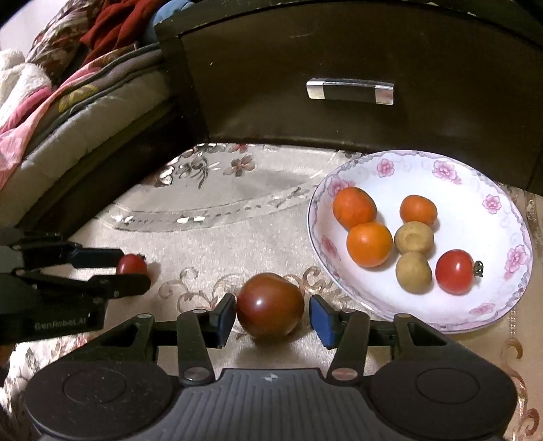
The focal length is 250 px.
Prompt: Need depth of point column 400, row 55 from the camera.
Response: The camera is 0.167m from point column 400, row 55.

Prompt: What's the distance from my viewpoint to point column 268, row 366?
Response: Close to 0.144m.

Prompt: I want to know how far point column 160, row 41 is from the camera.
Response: About 0.256m.

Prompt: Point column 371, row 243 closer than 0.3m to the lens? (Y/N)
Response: Y.

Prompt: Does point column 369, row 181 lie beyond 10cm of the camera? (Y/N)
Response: Y.

